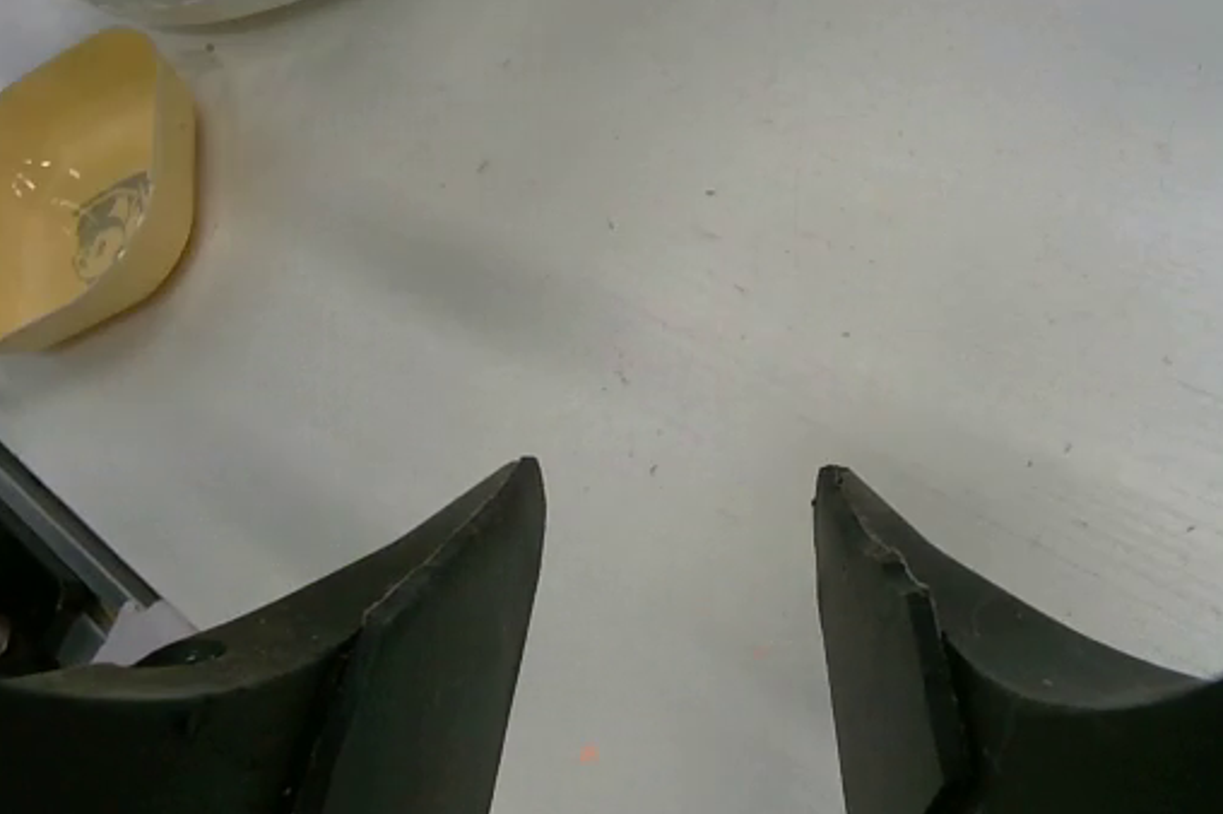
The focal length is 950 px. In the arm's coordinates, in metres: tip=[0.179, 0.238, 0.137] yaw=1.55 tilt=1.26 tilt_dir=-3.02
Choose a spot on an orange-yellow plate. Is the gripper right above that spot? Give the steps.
Orange-yellow plate: at (71, 184)
Spot straight below the gripper: (874, 589)
Error right in the picture ≈ -0.384 m
Error up in the picture ≈ 0.207 m
Picture right, in the arm's axes = (cos(yaw), sin(yaw)) = (cos(1.55), sin(1.55)) = (0.021, 1.000)
Picture up, in the arm's axes = (-sin(yaw), cos(yaw)) = (-1.000, 0.021)
Move = error right × picture right + error up × picture up = -0.384 × (0.021, 1.000) + 0.207 × (-1.000, 0.021) = (-0.215, -0.380) m
Goal = tip + move = (0.179, 0.238) + (-0.215, -0.380) = (-0.036, -0.142) m
Length of the move = √((-0.215)² + (-0.380)²) = 0.437 m
Lined up (within 0.02 m)? 0.437 ≥ 0.02, so no
